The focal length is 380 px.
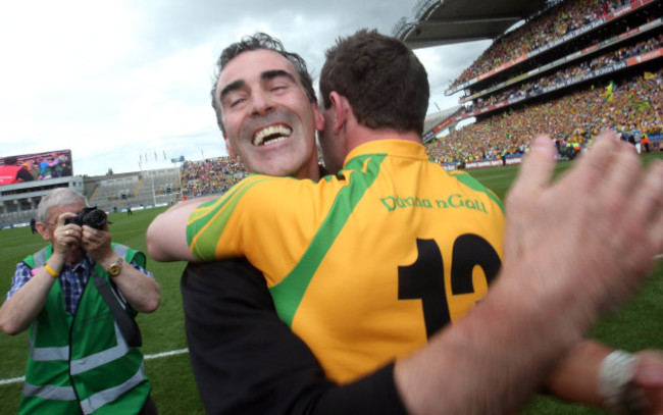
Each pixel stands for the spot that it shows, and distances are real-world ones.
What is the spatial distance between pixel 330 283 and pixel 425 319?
0.96 feet

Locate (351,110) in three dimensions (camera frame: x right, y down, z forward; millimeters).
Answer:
(81, -394, 1563)

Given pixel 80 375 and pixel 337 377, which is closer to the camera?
pixel 337 377

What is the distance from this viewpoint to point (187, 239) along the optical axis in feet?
3.89

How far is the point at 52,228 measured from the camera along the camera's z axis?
291cm

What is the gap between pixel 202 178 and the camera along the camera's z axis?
6625 centimetres

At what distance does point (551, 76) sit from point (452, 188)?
1811 inches

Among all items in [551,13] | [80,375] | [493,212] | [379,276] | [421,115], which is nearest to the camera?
[379,276]

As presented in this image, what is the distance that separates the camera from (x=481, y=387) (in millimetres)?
625

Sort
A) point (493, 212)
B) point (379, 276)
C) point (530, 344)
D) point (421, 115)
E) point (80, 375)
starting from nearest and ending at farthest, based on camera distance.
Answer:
1. point (530, 344)
2. point (379, 276)
3. point (493, 212)
4. point (421, 115)
5. point (80, 375)

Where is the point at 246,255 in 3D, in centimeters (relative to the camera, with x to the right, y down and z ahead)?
(-25, 14, 114)

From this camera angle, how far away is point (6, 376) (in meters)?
5.00

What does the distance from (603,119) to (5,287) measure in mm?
34764

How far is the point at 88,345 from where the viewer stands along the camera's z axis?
259 cm

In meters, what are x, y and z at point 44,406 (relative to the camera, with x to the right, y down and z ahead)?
(-1.82, 1.26, 2.44)

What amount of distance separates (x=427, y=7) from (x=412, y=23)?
2.87 meters

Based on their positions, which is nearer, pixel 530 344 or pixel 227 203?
pixel 530 344

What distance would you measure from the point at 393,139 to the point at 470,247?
0.50 meters

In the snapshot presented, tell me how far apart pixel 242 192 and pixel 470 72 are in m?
56.3

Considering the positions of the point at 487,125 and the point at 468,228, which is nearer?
the point at 468,228

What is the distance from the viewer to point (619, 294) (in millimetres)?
607

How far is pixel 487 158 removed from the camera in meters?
34.1

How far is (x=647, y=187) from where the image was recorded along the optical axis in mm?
641
